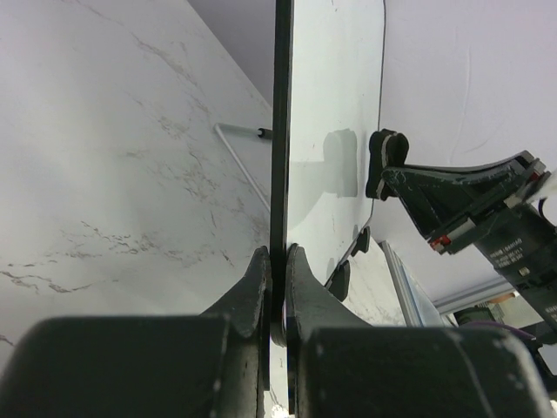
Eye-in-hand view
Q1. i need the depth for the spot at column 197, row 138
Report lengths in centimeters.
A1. ~26.5 cm

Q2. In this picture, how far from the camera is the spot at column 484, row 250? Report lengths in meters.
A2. ~0.296 m

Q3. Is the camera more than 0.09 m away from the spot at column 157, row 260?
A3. yep

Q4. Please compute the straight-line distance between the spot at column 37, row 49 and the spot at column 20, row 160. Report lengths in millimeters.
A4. ~74 mm

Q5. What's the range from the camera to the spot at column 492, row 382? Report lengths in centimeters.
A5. ~3.2 cm

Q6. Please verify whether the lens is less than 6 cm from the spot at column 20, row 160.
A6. nope

